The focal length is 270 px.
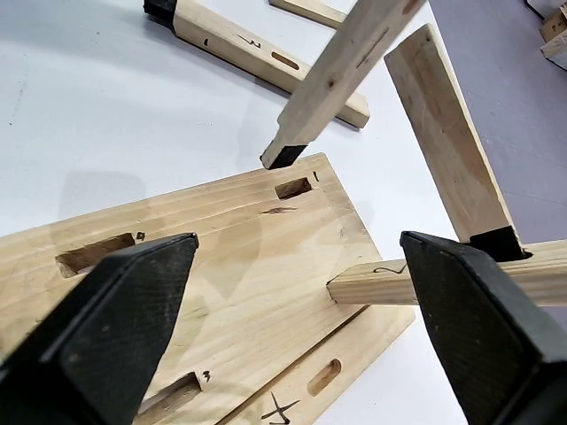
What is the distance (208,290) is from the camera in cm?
15.9

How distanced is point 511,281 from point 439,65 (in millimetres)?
130

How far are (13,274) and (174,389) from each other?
0.095 metres

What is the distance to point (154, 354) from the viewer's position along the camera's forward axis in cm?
7.4

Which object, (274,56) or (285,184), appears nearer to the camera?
(285,184)

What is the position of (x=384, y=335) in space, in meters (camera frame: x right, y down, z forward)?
(0.072, 0.086, 0.211)

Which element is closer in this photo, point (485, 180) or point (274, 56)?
point (485, 180)

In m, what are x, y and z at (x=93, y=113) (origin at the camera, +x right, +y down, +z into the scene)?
(-0.148, -0.083, 0.199)

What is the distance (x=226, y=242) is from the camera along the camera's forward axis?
0.173 m

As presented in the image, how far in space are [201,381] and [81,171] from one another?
15.8 centimetres

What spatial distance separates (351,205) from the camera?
0.236 m

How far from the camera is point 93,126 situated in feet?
0.643

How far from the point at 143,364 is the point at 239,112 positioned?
0.783 feet

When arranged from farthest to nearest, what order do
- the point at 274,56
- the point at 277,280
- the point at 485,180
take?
the point at 274,56 > the point at 277,280 > the point at 485,180

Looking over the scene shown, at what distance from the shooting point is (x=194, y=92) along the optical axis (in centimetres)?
24.3

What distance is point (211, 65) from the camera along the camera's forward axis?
0.262 metres

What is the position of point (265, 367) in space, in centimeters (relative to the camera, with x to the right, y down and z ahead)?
(-1.7, 8.4, 16.0)

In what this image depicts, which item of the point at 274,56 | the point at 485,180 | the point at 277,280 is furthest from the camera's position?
the point at 274,56

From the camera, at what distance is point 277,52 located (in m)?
0.278

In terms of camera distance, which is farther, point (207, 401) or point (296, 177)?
point (296, 177)

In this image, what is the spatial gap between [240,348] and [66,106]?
20.9cm

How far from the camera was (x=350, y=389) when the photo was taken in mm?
213

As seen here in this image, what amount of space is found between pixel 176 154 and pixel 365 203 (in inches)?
7.50
